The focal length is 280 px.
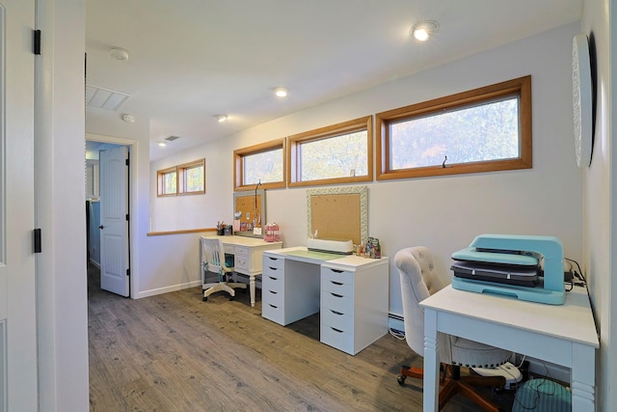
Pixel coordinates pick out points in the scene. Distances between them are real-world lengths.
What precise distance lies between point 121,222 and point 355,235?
3193mm

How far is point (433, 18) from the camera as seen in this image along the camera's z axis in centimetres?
189

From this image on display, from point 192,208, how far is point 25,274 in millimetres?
4788

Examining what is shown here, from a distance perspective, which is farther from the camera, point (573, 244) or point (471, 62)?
point (471, 62)

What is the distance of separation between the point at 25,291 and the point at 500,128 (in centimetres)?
309

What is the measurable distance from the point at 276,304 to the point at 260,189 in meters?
1.78

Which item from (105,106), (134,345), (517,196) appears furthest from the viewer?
(105,106)

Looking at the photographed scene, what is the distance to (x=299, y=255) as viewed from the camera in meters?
2.90

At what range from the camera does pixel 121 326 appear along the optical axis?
9.52 feet

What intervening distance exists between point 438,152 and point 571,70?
100cm

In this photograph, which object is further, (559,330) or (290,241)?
(290,241)

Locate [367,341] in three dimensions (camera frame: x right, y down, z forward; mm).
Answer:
(527, 1199, 2494)

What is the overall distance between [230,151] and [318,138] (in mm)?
1861

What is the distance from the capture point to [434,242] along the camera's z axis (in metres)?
2.51

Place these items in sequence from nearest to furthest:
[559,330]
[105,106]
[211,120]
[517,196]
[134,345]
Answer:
1. [559,330]
2. [517,196]
3. [134,345]
4. [105,106]
5. [211,120]

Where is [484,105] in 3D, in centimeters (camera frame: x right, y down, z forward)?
(148, -84, 236)

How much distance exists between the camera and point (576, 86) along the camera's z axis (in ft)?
4.65

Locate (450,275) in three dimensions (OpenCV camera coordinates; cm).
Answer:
(123, 60, 243)

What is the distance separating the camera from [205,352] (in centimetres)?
238

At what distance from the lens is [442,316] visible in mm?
1331

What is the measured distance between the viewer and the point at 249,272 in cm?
349

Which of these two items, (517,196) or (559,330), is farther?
(517,196)

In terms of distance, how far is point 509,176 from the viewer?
85.0 inches
